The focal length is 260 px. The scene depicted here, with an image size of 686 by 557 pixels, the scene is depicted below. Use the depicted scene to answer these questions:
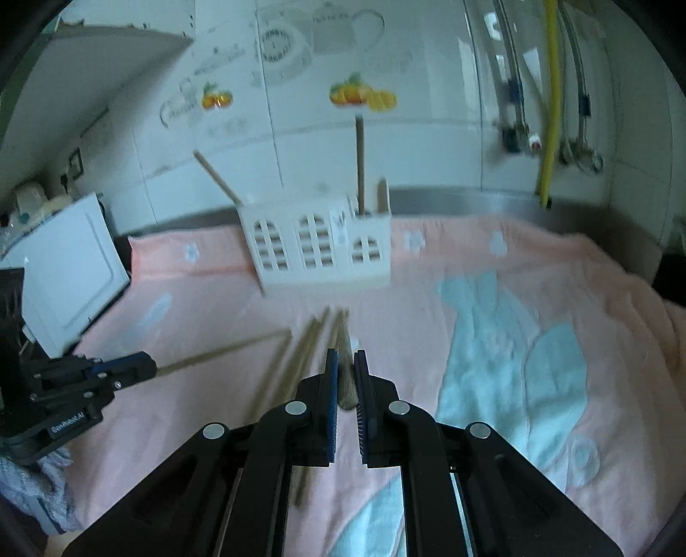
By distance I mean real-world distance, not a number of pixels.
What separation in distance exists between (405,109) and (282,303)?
0.345 metres

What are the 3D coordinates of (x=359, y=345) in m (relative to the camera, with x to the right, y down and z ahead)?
(0.019, 0.059, 0.289)

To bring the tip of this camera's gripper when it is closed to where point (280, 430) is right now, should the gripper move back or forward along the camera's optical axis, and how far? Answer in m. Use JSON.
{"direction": "back", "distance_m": 0.061}

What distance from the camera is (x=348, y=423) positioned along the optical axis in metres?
0.210

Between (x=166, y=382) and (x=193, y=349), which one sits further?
(x=193, y=349)

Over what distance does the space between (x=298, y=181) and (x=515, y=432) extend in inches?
17.61

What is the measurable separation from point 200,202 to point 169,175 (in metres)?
0.100

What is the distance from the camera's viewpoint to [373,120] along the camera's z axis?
337 millimetres

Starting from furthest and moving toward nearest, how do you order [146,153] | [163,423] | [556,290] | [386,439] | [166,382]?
1. [146,153]
2. [556,290]
3. [166,382]
4. [163,423]
5. [386,439]

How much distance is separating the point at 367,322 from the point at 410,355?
0.073m

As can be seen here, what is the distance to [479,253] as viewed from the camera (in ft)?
1.277

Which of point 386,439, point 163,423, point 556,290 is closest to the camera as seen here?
point 386,439

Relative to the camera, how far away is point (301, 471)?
6.86 inches

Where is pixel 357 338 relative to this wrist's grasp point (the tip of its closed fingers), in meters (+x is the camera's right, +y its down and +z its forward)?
(0.017, 0.017, 0.168)

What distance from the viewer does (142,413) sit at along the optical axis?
218mm

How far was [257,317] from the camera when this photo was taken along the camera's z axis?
0.348 metres

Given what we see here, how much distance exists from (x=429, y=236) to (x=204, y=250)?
0.411m

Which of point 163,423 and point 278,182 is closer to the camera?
point 163,423

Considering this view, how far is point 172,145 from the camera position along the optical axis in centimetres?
37.9

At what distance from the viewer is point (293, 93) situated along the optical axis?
32.1 cm

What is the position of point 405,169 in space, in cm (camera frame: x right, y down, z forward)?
(9.9, -19.2, 37.7)

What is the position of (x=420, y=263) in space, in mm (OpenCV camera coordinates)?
(126, -45, 409)

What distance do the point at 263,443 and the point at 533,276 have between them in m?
0.430

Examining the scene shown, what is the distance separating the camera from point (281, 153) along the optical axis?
38.4cm

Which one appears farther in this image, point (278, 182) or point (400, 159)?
point (278, 182)

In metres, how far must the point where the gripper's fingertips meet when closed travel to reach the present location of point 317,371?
0.144

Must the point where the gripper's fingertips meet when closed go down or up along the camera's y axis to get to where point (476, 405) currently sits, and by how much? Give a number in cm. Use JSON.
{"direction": "down", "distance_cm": 6.6}
